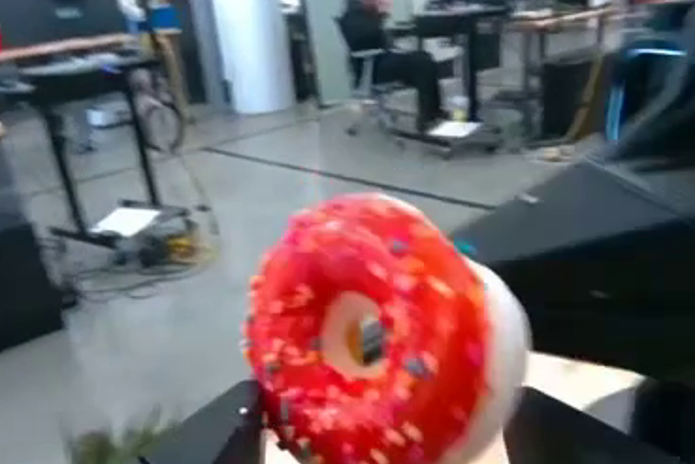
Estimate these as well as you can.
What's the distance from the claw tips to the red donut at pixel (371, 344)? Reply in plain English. Measured at the fingertips, my distance to the red donut at pixel (371, 344) is 0.020 metres.
